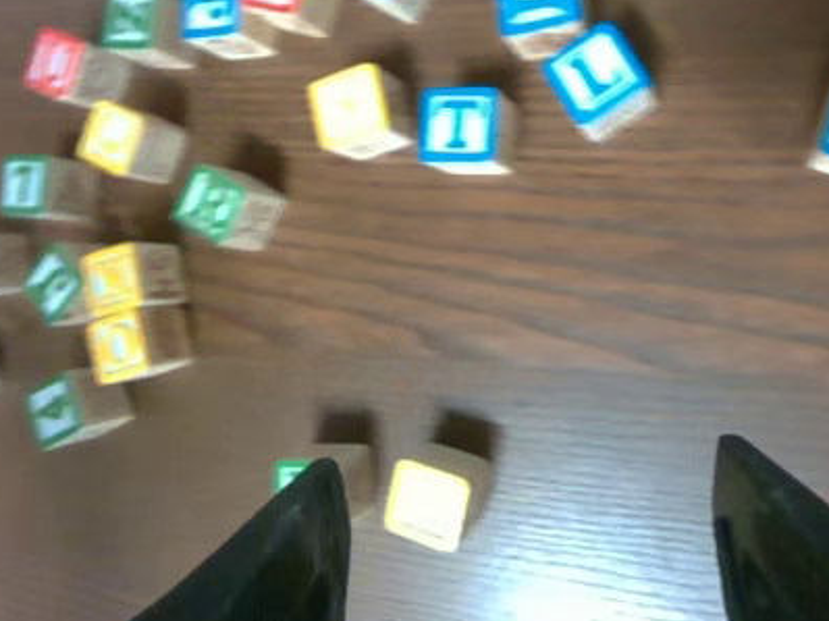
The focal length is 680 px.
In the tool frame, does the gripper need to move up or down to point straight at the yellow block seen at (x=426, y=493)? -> In the gripper's frame, the vertical direction toward the yellow block seen at (x=426, y=493) is down.
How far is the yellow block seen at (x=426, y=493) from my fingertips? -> The fingertips are 7.2 inches from the yellow block seen at (x=426, y=493).
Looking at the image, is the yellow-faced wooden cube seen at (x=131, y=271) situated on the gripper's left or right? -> Confirmed: left.
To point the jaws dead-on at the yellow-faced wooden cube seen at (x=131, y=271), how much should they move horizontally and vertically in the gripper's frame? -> To line the gripper up with the yellow-faced wooden cube seen at (x=131, y=271) in its own frame, it should move 7.0 inches left and 2.5 inches down.
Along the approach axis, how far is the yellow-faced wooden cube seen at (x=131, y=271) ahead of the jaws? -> 8.2 inches forward.
